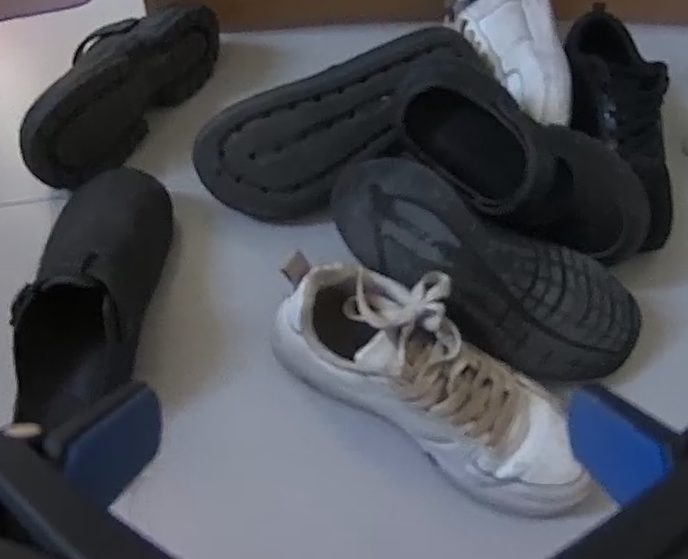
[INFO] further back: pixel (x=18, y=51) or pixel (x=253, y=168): Pixel (x=18, y=51)
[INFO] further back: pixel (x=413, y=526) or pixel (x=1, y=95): Pixel (x=1, y=95)
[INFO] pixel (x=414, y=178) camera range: 53 centimetres
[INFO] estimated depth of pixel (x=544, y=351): 54 centimetres
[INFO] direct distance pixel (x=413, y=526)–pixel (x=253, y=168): 34 centimetres
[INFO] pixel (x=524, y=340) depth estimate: 53 centimetres
